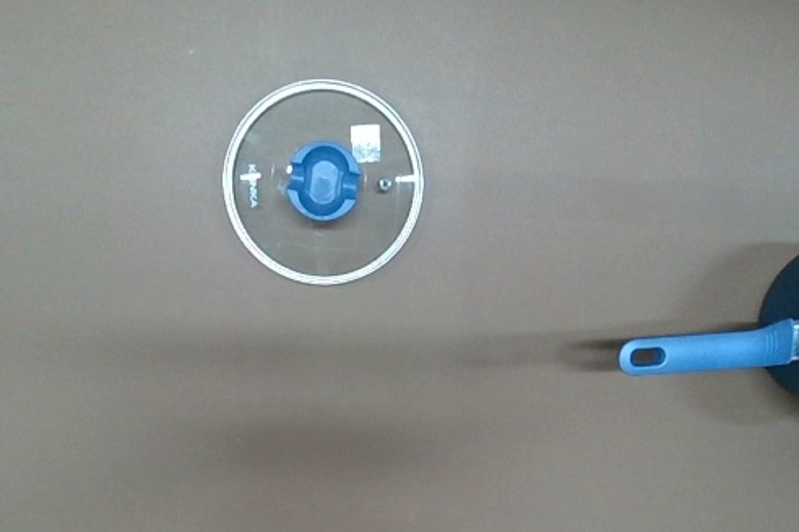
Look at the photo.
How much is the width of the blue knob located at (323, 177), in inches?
About 2.2 in, judging by the image.
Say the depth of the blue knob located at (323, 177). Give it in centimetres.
Looks like 49.9 cm.
